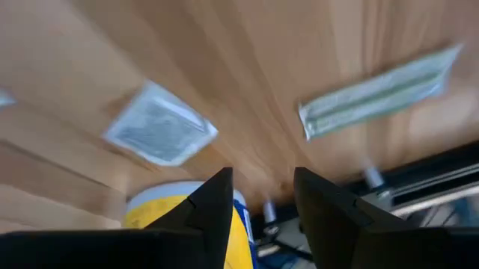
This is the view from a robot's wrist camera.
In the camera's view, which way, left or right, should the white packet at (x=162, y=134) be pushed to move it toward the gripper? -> right
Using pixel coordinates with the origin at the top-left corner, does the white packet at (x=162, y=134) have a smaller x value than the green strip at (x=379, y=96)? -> yes
